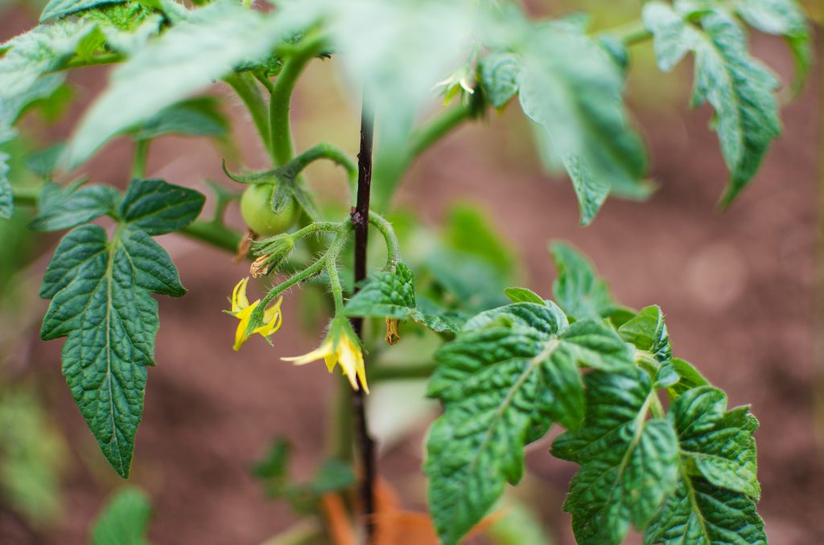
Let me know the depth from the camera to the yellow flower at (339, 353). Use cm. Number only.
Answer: 25.1
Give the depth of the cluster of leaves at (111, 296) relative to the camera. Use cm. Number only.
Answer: 26.7
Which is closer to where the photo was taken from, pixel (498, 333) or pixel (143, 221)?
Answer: pixel (498, 333)
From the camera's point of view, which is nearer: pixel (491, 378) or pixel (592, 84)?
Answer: pixel (592, 84)
